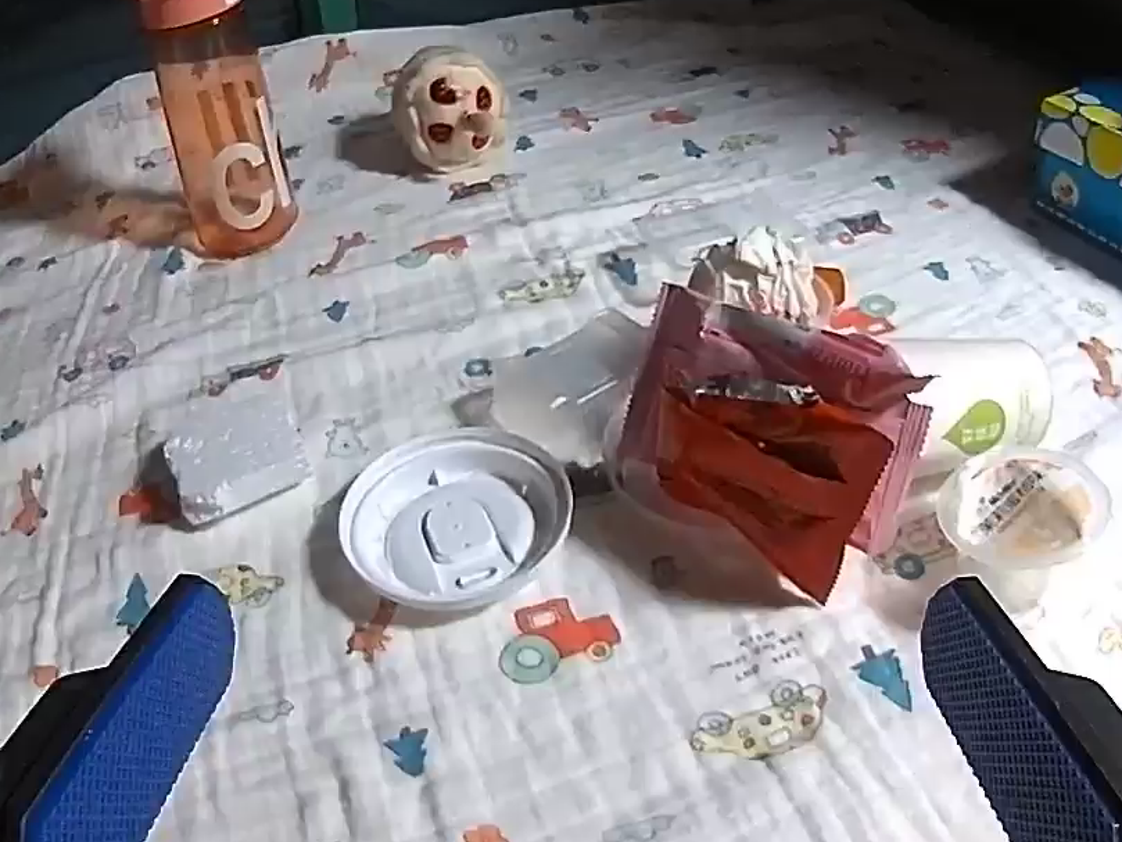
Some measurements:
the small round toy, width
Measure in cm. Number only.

8.1

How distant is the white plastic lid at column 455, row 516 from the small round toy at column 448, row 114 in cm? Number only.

31.6

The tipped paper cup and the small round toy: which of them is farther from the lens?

small round toy

